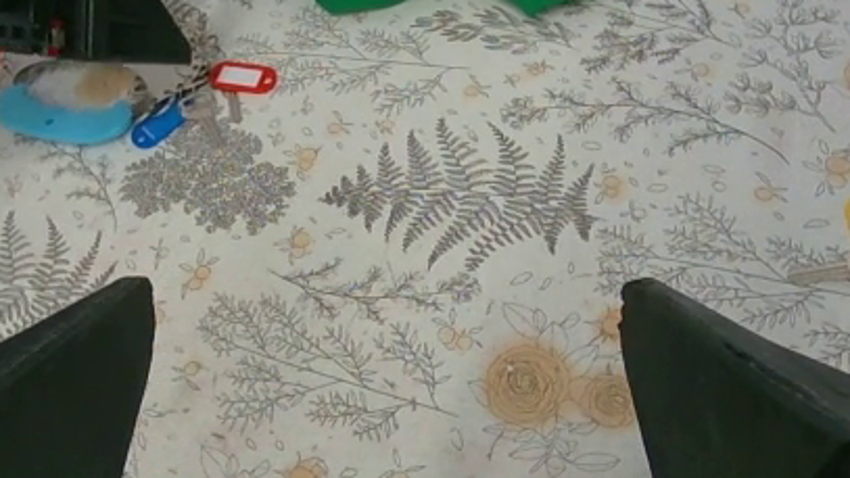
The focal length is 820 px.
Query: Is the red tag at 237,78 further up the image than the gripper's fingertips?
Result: Yes.
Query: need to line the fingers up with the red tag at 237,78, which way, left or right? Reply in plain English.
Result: Hmm, left.
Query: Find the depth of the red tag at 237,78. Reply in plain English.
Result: Looks like 54.5 centimetres.
